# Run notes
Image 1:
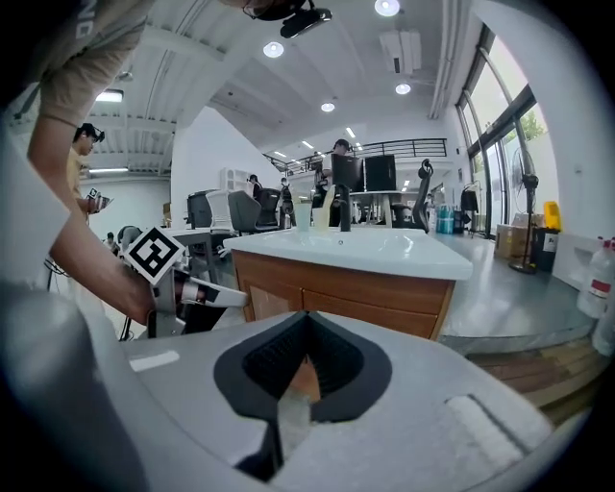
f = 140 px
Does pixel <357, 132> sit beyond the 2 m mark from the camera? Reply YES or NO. YES
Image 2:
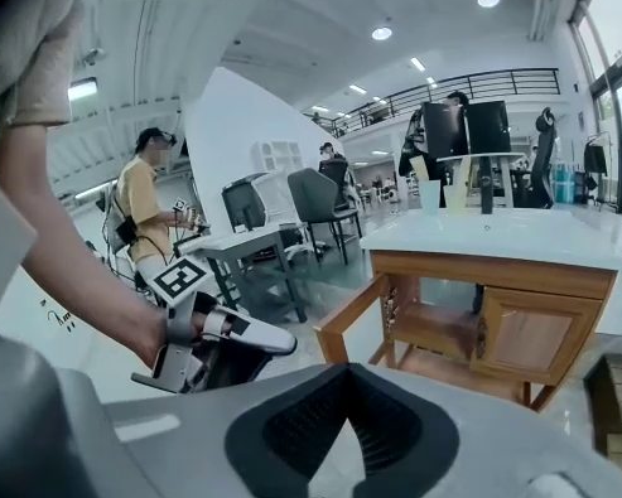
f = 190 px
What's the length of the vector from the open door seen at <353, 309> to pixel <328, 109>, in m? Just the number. 8.37
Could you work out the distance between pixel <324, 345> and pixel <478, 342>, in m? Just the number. 0.38
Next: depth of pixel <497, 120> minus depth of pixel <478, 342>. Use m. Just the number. 0.59
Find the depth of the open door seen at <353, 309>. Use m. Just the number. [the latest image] 0.40
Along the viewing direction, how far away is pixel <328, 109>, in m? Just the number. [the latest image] 6.69
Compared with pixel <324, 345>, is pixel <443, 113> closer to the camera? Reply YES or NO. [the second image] NO
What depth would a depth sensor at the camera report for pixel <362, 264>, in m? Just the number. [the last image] 1.52
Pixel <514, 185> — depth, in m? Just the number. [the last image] 0.89
